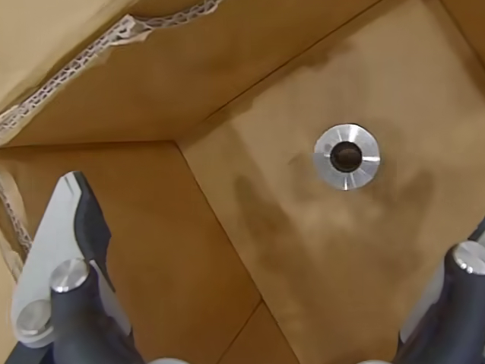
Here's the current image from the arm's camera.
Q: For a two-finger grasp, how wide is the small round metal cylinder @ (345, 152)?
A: 4cm
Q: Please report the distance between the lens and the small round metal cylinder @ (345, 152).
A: 21cm
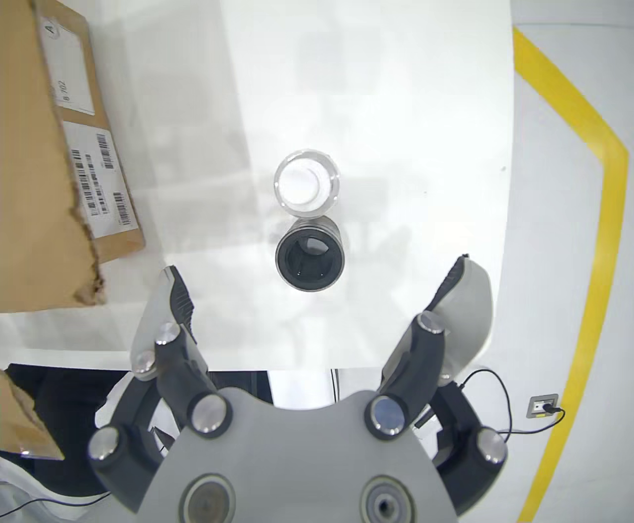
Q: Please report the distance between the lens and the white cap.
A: 11cm
